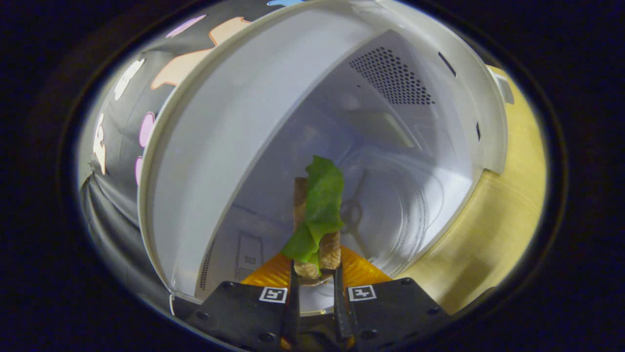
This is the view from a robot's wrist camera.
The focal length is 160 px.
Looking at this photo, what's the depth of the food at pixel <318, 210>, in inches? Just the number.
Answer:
4.3
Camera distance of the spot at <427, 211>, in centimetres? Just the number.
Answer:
14.1
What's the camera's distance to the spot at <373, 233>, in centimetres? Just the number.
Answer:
18.7
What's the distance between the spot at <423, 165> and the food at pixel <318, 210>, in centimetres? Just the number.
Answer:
16.2
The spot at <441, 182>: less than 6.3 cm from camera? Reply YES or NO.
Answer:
NO
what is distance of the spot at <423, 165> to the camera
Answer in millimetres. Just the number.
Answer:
170
